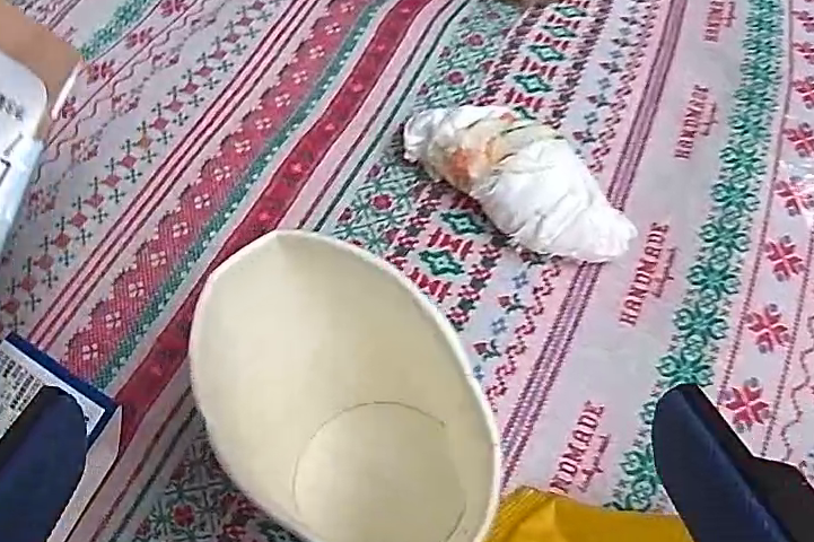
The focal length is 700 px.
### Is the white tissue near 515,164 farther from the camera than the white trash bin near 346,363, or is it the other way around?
The white tissue.

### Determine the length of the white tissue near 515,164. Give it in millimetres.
86 millimetres.

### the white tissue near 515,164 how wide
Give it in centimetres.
3.8 centimetres.

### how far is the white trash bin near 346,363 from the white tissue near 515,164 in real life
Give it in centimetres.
10.4 centimetres.

